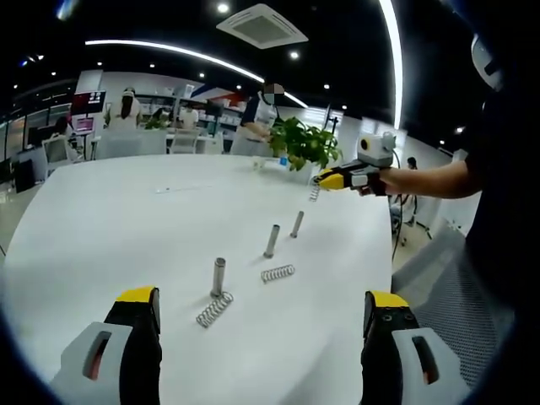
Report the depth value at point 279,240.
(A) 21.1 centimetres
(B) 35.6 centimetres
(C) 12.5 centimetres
(B) 35.6 centimetres
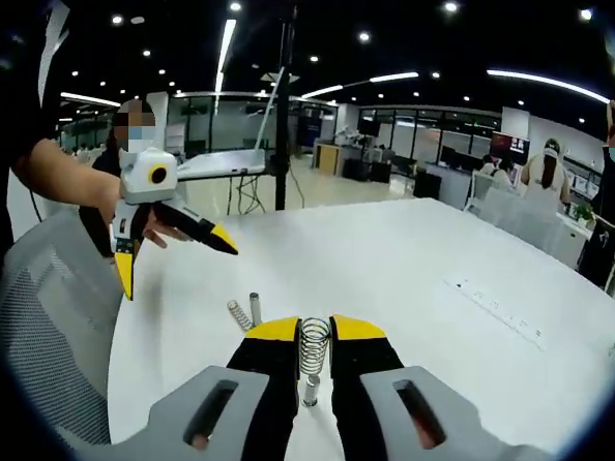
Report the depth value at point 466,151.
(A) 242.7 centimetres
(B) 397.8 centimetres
(B) 397.8 centimetres
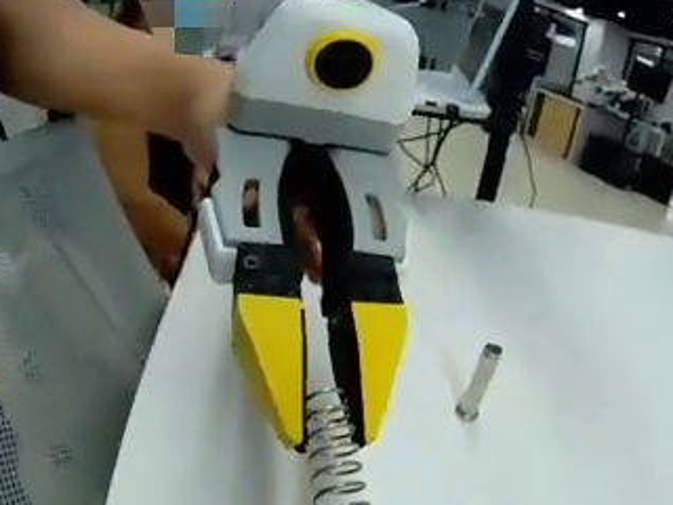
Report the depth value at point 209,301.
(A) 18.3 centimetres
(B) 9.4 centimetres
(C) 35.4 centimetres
(C) 35.4 centimetres
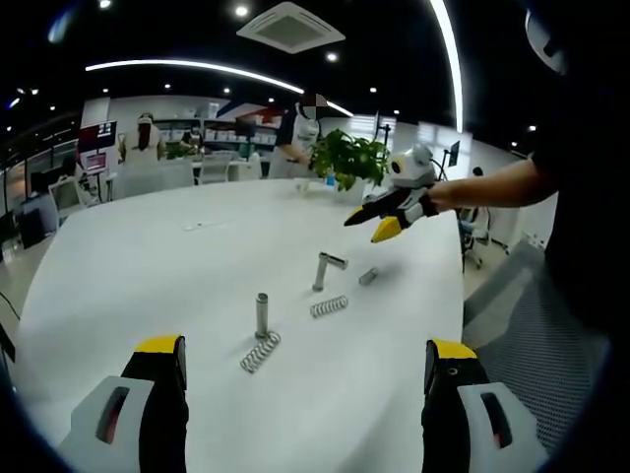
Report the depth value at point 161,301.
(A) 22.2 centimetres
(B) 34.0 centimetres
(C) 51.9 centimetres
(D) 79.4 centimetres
(A) 22.2 centimetres
